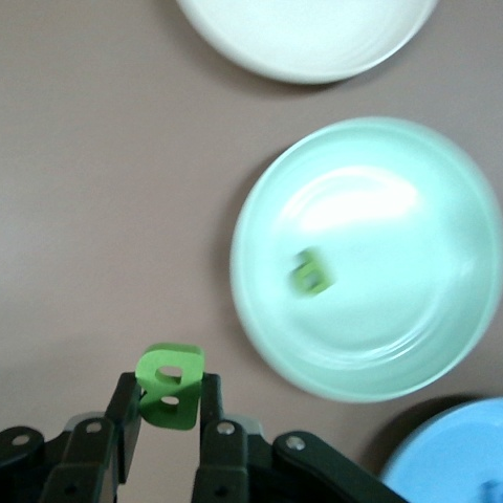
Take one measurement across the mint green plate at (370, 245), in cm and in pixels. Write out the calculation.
Real size: about 19.7 cm
Edge pixels: (292, 146), (444, 374)
Size in pixels = sqrt((444 - 292)^2 + (374 - 146)^2) = 274 px
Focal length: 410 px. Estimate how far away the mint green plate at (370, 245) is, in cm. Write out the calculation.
Distance from the camera = focal length * real size / size in pixels = 410 * 19.7 / 274 = 29.5 cm
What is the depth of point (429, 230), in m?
0.30
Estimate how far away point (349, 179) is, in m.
0.30
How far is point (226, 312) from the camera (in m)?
0.30
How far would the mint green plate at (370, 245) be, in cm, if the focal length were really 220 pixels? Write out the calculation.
Distance from the camera = focal length * real size / size in pixels = 220 * 19.7 / 274 = 15.8 cm
